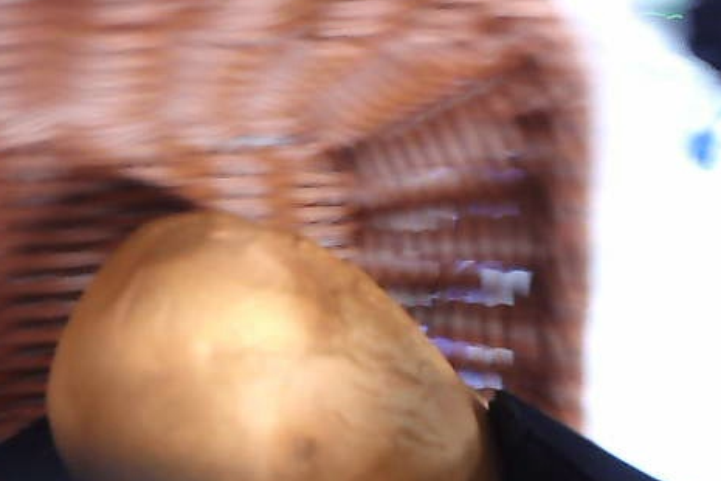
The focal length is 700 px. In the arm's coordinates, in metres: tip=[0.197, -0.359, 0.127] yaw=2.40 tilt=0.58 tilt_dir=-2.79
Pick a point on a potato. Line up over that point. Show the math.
Potato: at (259, 419)
Going straight down, the gripper lands at: (290, 416)
Offset right in the picture ≈ -0.013 m
Offset up in the picture ≈ 0.001 m
Picture right, in the arm's axes = (cos(yaw), sin(yaw)) = (cos(2.40), sin(2.40)) = (-0.737, 0.675)
Picture up, in the arm's axes = (-sin(yaw), cos(yaw)) = (-0.675, -0.737)
Move = offset right × picture right + offset up × picture up = -0.013 × (-0.737, 0.675) + 0.001 × (-0.675, -0.737) = (0.009, -0.010) m
Target = tip + move = (0.197, -0.359) + (0.009, -0.010) = (0.206, -0.369) m
Length of the move = √(0.009² + (-0.010)²) = 0.013 m
Lined up already (within 0.02 m)? 0.013 < 0.02, so yes
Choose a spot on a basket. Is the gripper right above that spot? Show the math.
Basket: at (366, 86)
Going straight down, the gripper lands at: (290, 416)
Offset right in the picture ≈ 0.031 m
Offset up in the picture ≈ 0.083 m
Picture right, in the arm's axes = (cos(yaw), sin(yaw)) = (cos(2.40), sin(2.40)) = (-0.737, 0.675)
Picture up, in the arm's axes = (-sin(yaw), cos(yaw)) = (-0.675, -0.737)
Move = offset right × picture right + offset up × picture up = 0.031 × (-0.737, 0.675) + 0.083 × (-0.675, -0.737) = (-0.079, -0.040) m
Target = tip + move = (0.197, -0.359) + (-0.079, -0.040) = (0.118, -0.399) m
Length of the move = √((-0.079)² + (-0.040)²) = 0.089 m
Lined up (within 0.02 m)? 0.089 ≥ 0.02, so no
